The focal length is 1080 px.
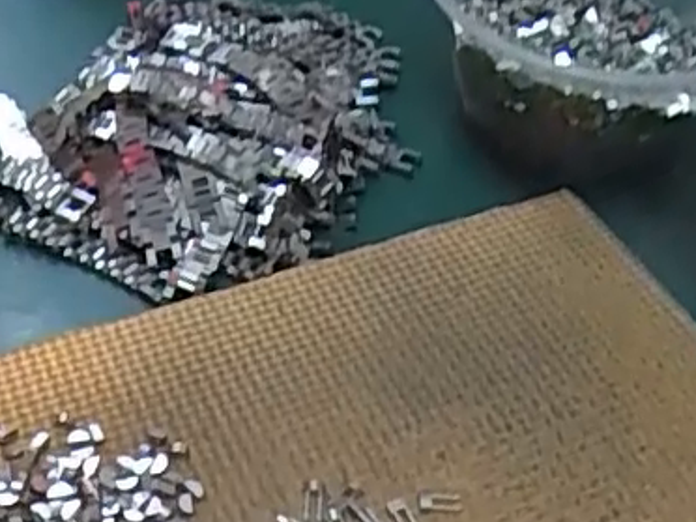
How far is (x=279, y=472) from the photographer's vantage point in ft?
1.03

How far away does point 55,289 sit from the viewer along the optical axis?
0.37 meters

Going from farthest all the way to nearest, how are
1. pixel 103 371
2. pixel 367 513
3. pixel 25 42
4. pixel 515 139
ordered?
pixel 25 42
pixel 515 139
pixel 103 371
pixel 367 513

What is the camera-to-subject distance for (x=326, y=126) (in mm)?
402

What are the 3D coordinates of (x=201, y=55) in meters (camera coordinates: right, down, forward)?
(-0.057, -0.080, 0.415)

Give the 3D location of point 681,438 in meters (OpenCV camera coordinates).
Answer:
(0.101, 0.054, 0.331)

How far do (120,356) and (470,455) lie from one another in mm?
114

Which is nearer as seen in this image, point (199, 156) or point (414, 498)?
point (414, 498)

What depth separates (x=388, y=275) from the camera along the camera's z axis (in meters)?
0.37

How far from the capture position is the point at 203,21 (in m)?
0.43

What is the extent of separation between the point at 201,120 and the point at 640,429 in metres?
0.18

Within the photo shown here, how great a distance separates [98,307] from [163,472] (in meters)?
0.08

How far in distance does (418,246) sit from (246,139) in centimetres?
7.3

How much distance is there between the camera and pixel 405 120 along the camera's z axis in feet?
1.48

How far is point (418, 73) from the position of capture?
47.0 cm

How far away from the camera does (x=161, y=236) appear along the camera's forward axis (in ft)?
1.24

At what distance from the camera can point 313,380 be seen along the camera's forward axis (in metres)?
0.34

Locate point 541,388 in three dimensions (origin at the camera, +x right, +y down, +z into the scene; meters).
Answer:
(0.060, 0.040, 0.341)

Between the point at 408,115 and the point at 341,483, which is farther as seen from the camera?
the point at 408,115

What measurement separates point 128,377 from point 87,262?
0.204 feet

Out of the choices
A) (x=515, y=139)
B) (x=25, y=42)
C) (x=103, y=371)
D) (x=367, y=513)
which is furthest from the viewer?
(x=25, y=42)

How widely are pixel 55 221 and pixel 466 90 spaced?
18.1 cm

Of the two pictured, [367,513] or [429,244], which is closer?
[367,513]
